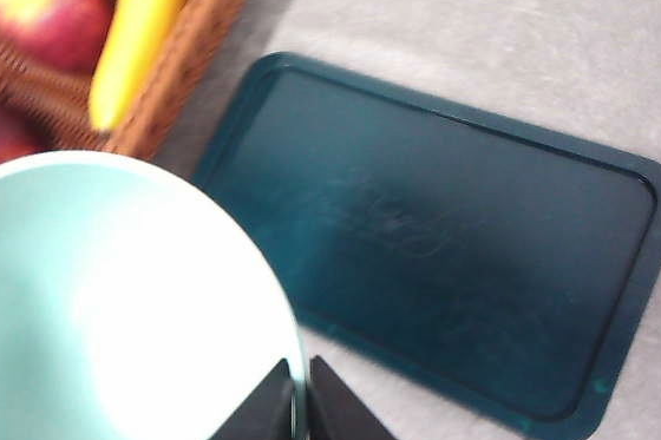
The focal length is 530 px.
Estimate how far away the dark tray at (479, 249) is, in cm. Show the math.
True size ≈ 26.2 cm
Edges: (208, 151), (639, 317)
Size in the image = √((639 − 208)² + (317 − 151)²) = 462 px
Depth = focal length × true size / size in the image = 530 × 26.2 / 462 = 30.1 cm
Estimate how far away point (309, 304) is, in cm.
30.8
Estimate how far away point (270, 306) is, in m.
0.119
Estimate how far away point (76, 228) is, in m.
0.159
